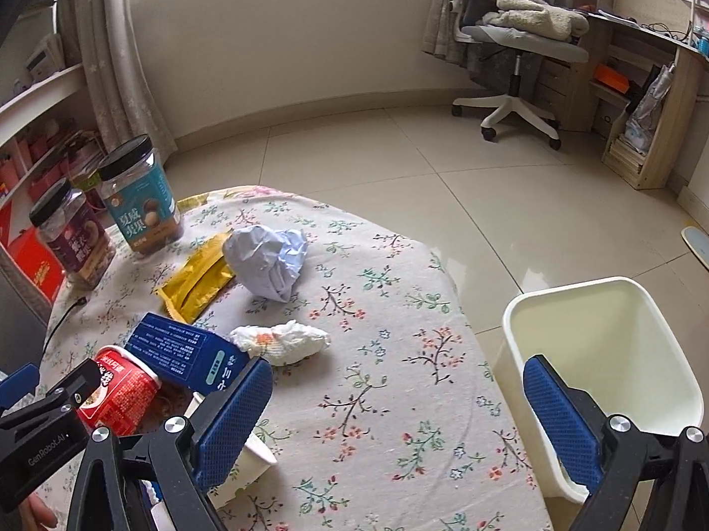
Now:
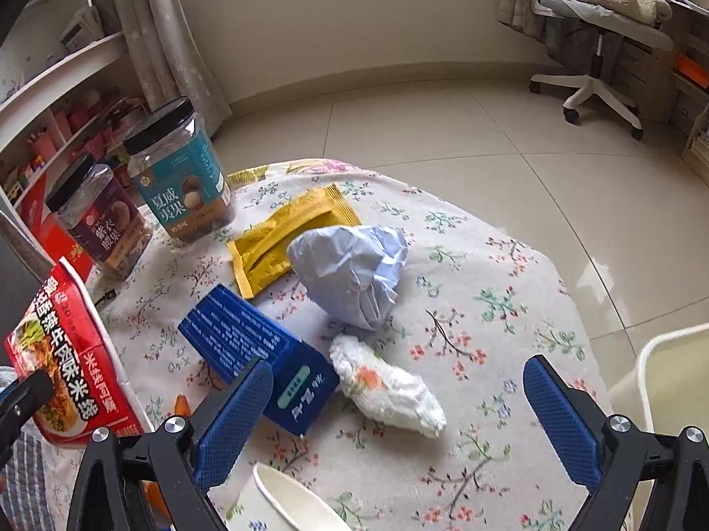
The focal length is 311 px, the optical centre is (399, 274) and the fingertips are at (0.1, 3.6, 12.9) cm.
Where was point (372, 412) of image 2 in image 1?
[274, 359]
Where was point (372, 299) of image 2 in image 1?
[279, 275]
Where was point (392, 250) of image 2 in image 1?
[296, 245]
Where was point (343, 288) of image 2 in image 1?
[258, 267]
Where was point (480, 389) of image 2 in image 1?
[361, 336]
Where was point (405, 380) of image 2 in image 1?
[296, 329]
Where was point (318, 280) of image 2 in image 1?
[242, 264]
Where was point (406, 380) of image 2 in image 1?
[296, 329]
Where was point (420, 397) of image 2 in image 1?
[311, 338]
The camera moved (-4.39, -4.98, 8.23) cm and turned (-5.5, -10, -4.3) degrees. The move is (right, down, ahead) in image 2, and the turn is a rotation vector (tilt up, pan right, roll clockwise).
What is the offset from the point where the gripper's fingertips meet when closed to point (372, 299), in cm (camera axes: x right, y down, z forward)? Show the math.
Match in image 1: (279, 275)
Lens distortion: small
Without the rotation = (279, 275) rotated by (5.5, 10, 4.3) degrees = (339, 239)
Disparity in y = 239 − 299 = -60 px
Pixels from centre = 239 − 274 = -35 px
Depth = (focal length × move down − pixels from centre × move ahead) ÷ disparity = (311 × (-4.98) − (-35) × 8.23) ÷ (-60) = (-1548.78 − (-288.05)) ÷ (-60) = -1260.73 ÷ (-60) = 21.0 cm
Right of the camera = (x − centre x) × depth ÷ focal length = (372 − 399) × 21.0 ÷ 311 = -1.8 cm
Down from the camera = (y − centre y) × depth ÷ focal length = (299 − 274) × 21.0 ÷ 311 = 1.7 cm
Offset = (right, down, depth) − fingertips = (-1.8, 1.7, 21.0) − (0.1, 3.6, 12.9) = (-1.9, -1.9, 8.1) cm
Between the fingers? no
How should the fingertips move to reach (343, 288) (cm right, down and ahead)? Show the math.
Match in image 1: (258, 267)
Lens distortion: small
Without the rotation = (258, 267) rotated by (5.5, 10, 4.3) degrees = (320, 230)
Disparity in y = 230 − 288 = -58 px
Pixels from centre = 230 − 274 = -44 px
Depth = (focal length × move down − pixels from centre × move ahead) ÷ disparity = (311 × (-4.98) − (-44) × 8.23) ÷ (-58) = (-1548.78 − (-362.12)) ÷ (-58) = -1186.66 ÷ (-58) = 20.5 cm
Right of the camera = (x − centre x) × depth ÷ focal length = (343 − 399) × 20.5 ÷ 311 = -3.7 cm
Down from the camera = (y − centre y) × depth ÷ focal length = (288 − 274) × 20.5 ÷ 311 = 0.9 cm
Offset = (right, down, depth) − fingertips = (-3.7, 0.9, 20.5) − (0.1, 3.6, 12.9) = (-3.8, -2.7, 7.6) cm
Between the fingers? no
